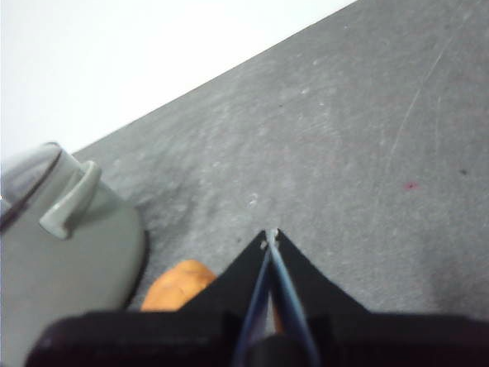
In the gripper's forward direction, the gap from the tips to the lid measures 27.7 cm.
The lid is positioned to the gripper's left.
